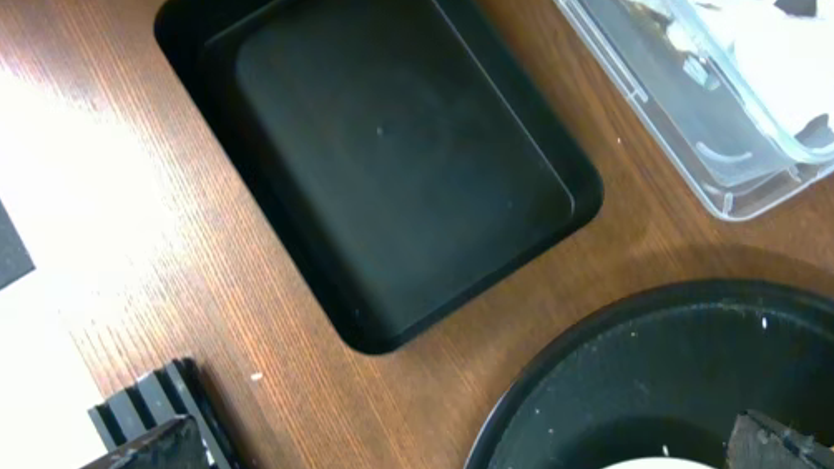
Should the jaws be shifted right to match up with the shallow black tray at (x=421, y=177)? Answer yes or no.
No
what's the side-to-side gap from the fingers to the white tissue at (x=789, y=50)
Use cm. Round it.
Right by 21 cm
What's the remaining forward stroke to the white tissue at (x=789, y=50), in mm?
309 mm
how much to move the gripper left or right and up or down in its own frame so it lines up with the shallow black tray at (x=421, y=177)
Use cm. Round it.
Left by 4 cm and down by 5 cm
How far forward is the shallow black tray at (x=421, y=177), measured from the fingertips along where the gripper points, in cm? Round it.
29 cm
